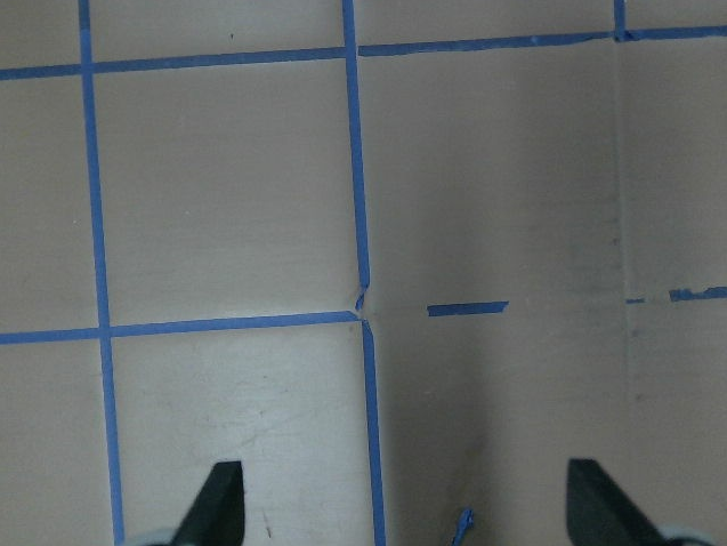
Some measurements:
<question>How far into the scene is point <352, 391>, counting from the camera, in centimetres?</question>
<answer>48.9 centimetres</answer>
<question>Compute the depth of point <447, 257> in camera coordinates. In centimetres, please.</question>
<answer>48.7 centimetres</answer>
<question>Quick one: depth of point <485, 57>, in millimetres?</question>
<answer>483 millimetres</answer>
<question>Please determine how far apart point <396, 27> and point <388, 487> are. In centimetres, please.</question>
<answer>42.4 centimetres</answer>
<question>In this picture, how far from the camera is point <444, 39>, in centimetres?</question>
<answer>48.3 centimetres</answer>
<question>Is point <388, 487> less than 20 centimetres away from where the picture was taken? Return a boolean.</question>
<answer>False</answer>
